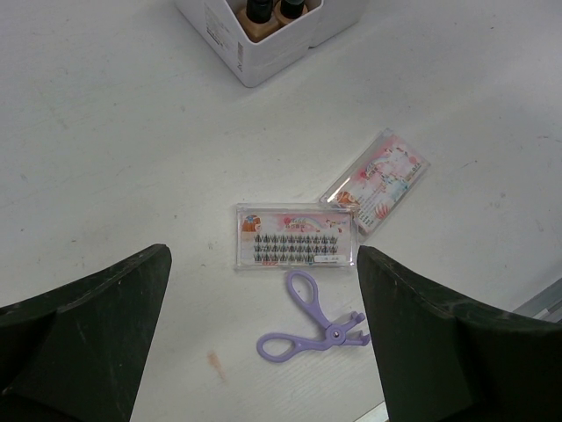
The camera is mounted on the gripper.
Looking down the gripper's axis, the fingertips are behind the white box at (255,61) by 0.25 meters.
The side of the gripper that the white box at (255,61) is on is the left.
